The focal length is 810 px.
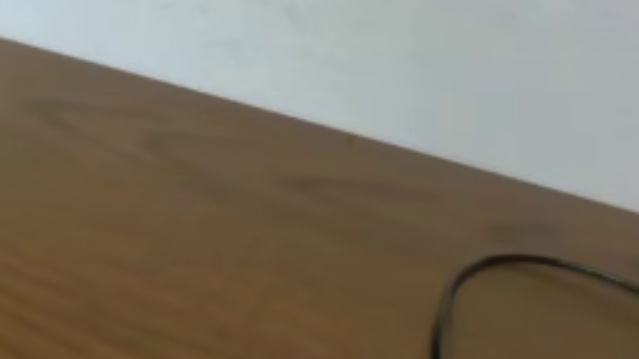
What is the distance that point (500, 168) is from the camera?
0.609m

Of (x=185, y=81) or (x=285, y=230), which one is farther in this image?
(x=185, y=81)

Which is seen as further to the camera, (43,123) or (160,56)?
(160,56)

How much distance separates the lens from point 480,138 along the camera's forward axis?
1.982 feet

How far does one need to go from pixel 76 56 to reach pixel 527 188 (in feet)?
1.200

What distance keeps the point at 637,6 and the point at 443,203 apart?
0.557 ft

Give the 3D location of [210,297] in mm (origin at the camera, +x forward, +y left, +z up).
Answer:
(410, 56, -61)

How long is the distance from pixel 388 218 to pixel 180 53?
222mm

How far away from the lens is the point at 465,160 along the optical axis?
614 millimetres

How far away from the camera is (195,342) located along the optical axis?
1.240ft

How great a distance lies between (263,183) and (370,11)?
0.149m

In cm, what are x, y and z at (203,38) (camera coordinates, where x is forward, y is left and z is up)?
(62.1, 9.0, 10.8)

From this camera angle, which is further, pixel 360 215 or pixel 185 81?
pixel 185 81

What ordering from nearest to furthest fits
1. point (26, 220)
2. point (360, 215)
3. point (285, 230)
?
1. point (26, 220)
2. point (285, 230)
3. point (360, 215)

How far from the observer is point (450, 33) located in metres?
0.579

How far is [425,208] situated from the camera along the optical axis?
21.44 inches

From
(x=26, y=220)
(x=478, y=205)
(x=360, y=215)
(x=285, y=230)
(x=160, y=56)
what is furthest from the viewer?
(x=160, y=56)

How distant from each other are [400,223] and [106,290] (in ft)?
0.660

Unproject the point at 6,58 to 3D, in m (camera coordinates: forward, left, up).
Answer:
(0.630, 0.253, 0.099)

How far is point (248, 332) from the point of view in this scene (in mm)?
393

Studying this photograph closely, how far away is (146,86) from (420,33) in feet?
0.695

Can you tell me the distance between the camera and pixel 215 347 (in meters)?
0.378

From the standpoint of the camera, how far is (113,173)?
1.647 feet
